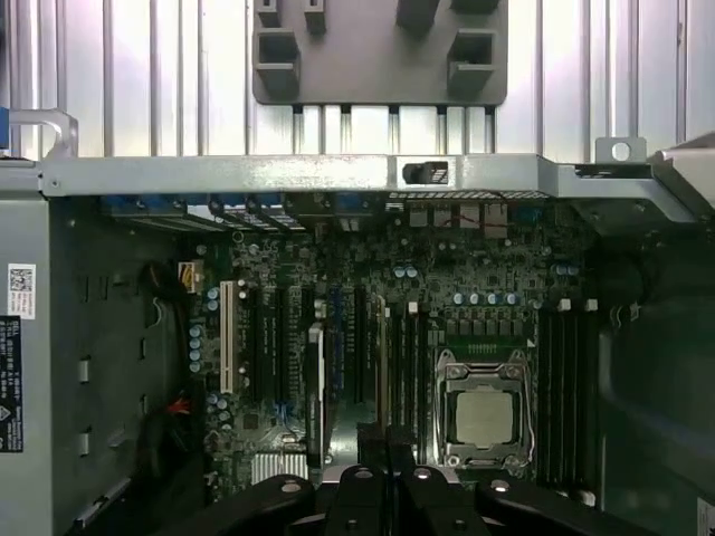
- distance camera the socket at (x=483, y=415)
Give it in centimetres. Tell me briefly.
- The depth of the socket at (x=483, y=415) is 34.0 centimetres.
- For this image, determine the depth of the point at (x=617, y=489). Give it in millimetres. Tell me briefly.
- The point at (x=617, y=489) lies at roughly 321 millimetres from the camera.
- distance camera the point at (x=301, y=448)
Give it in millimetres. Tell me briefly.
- The camera sees the point at (x=301, y=448) at a depth of 348 millimetres.
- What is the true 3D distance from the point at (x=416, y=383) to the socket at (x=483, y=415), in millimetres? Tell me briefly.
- A string stretched from the point at (x=416, y=383) to the socket at (x=483, y=415) would measure 56 millimetres.
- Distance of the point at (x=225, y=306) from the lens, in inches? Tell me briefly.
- From the lens, the point at (x=225, y=306) is about 13.2 inches away.
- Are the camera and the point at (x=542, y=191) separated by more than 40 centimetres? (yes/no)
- No.
